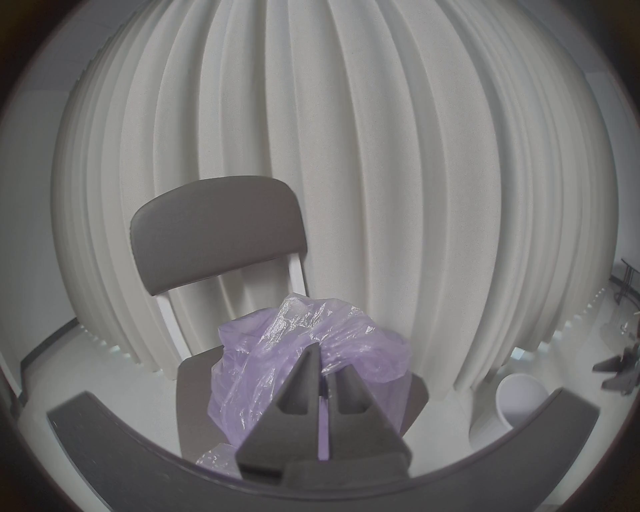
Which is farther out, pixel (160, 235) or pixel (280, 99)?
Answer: Pixel (280, 99).
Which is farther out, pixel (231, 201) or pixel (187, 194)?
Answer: Pixel (231, 201).
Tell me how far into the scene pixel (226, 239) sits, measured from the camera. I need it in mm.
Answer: About 343 mm.
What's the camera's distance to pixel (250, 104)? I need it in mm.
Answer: About 333 mm.
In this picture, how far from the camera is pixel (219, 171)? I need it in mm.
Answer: About 353 mm.
